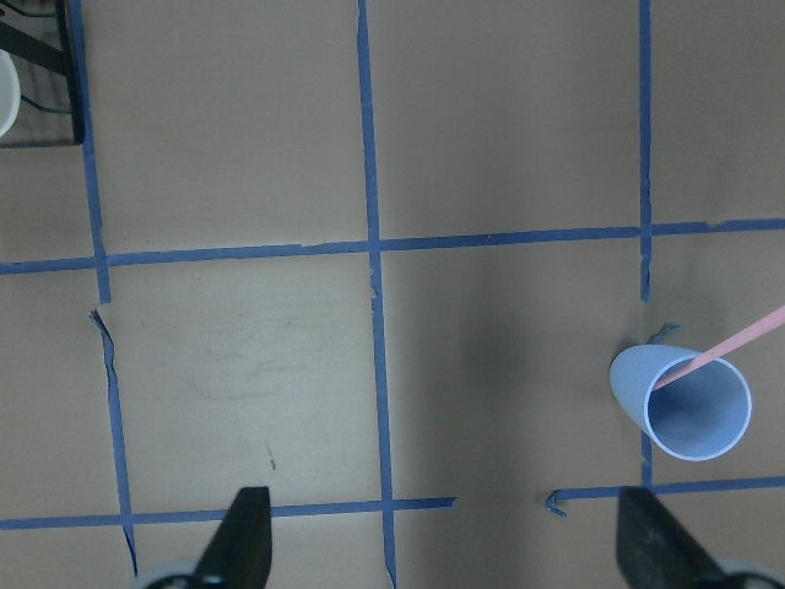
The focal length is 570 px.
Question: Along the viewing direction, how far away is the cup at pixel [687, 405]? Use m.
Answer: ~0.479 metres

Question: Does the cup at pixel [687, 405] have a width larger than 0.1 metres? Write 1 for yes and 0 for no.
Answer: 0

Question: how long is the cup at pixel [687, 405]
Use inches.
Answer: ~4.3 inches

